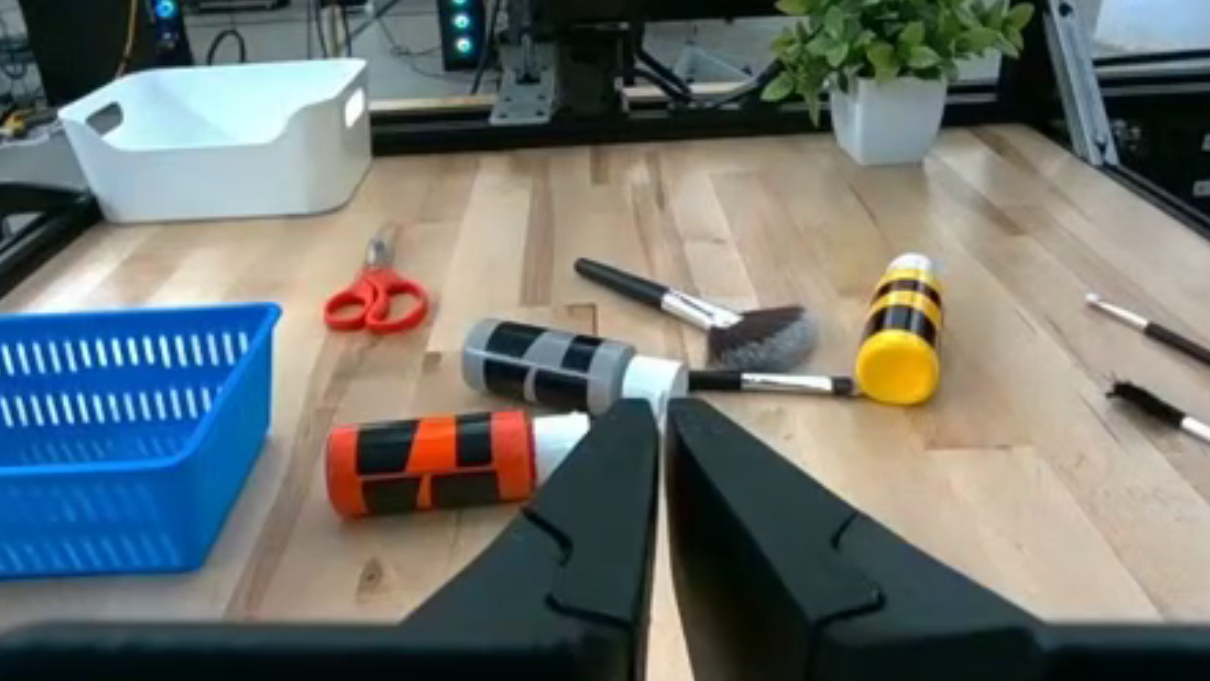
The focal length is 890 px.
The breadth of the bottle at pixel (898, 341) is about 33 millimeters.
